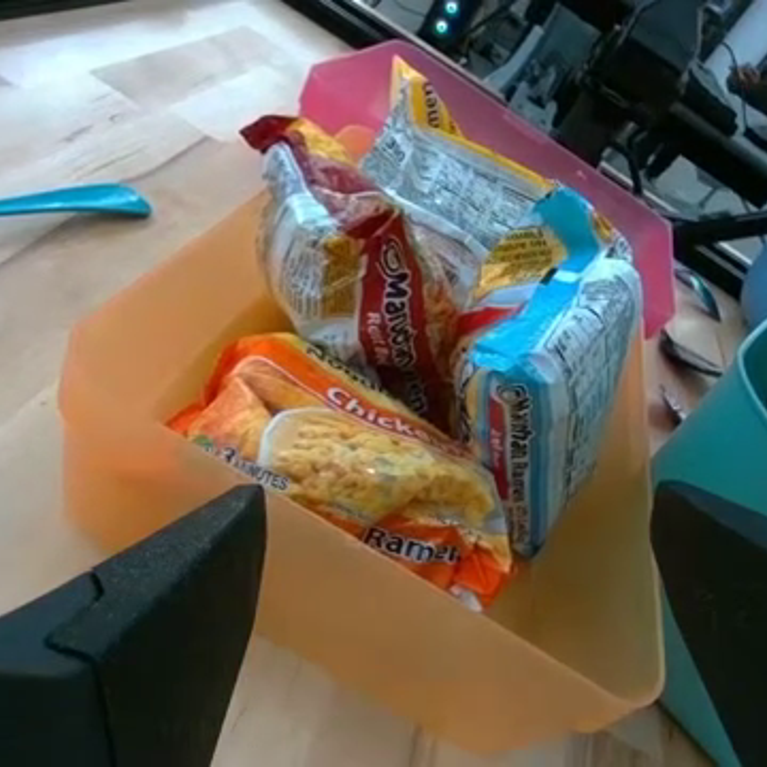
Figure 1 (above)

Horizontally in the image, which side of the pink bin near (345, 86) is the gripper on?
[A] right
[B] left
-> [A] right
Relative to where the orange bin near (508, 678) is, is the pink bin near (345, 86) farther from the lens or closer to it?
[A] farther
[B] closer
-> [A] farther
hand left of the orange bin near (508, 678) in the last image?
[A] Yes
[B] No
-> [A] Yes
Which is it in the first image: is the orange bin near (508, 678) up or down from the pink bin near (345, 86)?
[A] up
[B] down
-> [B] down
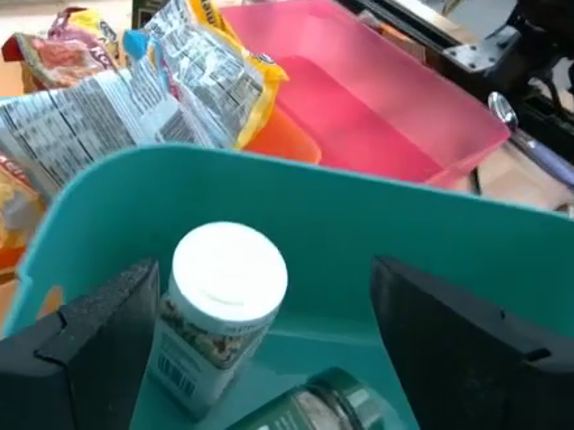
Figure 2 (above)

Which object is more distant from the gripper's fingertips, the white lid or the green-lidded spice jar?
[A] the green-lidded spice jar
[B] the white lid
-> [A] the green-lidded spice jar
